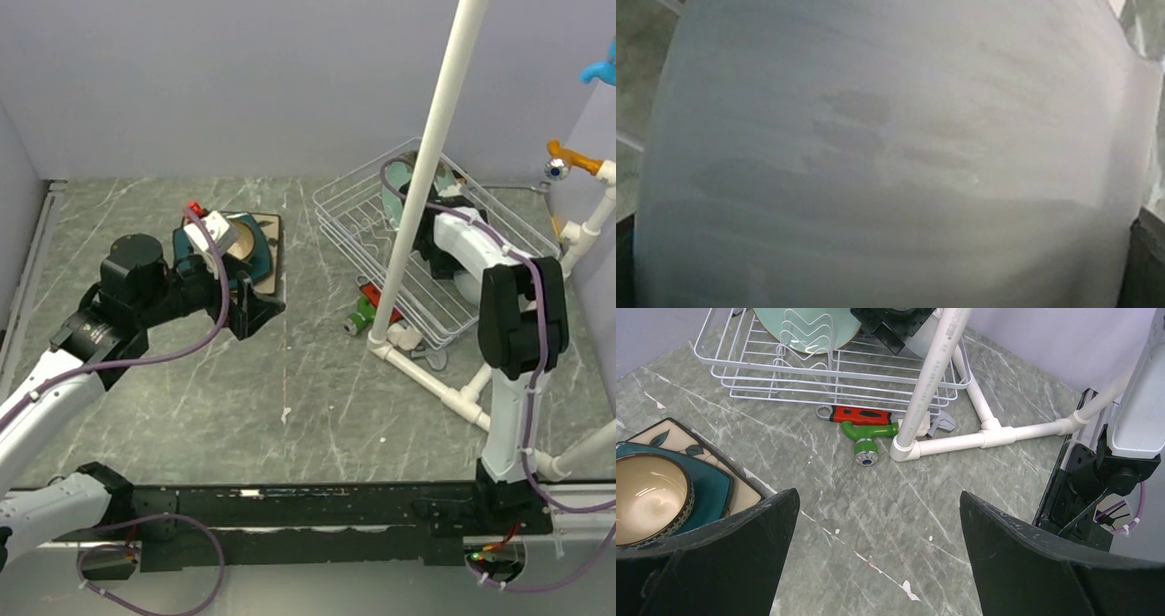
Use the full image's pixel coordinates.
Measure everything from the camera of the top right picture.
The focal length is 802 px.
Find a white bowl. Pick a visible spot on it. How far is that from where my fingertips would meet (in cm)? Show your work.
Where the fingertips would meet: pixel (897, 207), depth ≈ 14.9 cm
White bowl: pixel (891, 111), depth ≈ 10.4 cm
Ahead = object depth − fingertip depth = 10.4 − 14.9 = -4.5 cm
Right of the fingertips ≈ 0.1 cm
Down from the fingertips ≈ -1.8 cm
Distance = √(ahead² + right² + down²) = √((-4.5)² + 0.1² + (-1.8)²) = 4.8 cm
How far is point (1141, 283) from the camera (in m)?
0.11
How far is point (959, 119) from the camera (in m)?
0.11
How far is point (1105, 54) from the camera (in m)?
0.12
